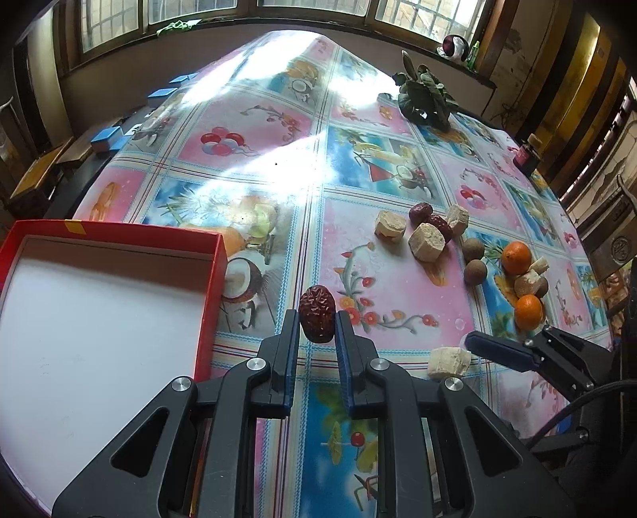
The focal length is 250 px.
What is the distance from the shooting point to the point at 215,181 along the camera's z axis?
0.658 feet

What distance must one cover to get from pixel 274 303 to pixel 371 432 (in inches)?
3.96

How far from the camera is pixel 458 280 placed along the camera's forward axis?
183mm

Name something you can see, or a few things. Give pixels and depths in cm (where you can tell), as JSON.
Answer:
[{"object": "glossy tablecloth", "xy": [278, 167], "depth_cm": 22.2}, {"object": "small dark bottle", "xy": [525, 153]}]

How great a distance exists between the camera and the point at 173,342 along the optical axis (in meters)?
0.119

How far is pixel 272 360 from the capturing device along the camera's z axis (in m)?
0.084

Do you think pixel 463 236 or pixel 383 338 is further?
pixel 463 236

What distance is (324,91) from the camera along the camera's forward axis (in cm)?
30.6

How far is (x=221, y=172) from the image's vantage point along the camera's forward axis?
0.680 feet

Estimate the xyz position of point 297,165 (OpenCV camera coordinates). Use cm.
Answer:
(-1.7, -9.3, 22.8)

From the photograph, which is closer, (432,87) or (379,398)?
(379,398)

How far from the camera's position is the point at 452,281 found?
18.1 cm

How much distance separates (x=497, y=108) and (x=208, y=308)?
5.646ft

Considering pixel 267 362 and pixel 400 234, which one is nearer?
pixel 267 362

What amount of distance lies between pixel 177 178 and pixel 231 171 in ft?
0.170

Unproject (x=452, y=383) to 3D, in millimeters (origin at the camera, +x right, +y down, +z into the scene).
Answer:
(46, 41, 65)

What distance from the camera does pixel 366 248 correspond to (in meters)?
0.185

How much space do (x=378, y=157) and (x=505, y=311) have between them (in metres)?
0.212
